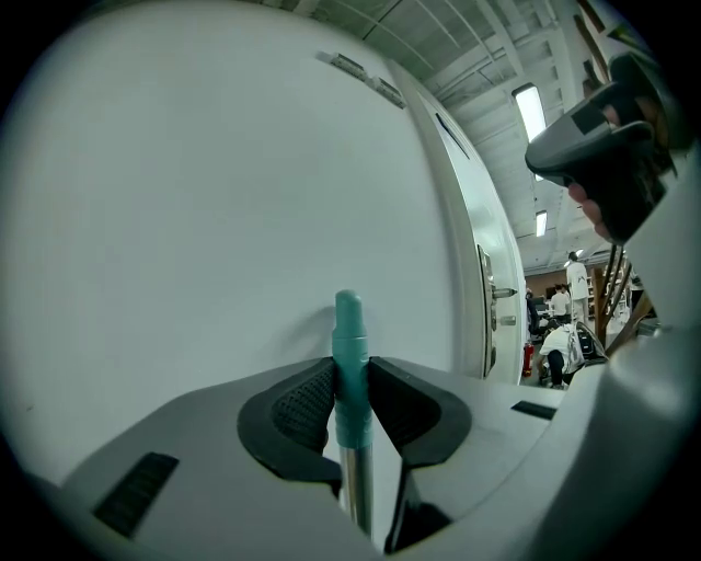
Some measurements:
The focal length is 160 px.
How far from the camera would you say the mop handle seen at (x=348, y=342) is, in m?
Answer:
0.093 m.
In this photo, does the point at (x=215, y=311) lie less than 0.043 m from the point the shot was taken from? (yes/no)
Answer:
No.
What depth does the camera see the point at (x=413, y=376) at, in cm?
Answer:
7.1 cm.
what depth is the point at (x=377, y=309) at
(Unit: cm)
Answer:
14.0 cm.
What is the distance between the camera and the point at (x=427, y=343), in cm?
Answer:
17.6 cm.
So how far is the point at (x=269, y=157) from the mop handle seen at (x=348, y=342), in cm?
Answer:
14.6 cm.
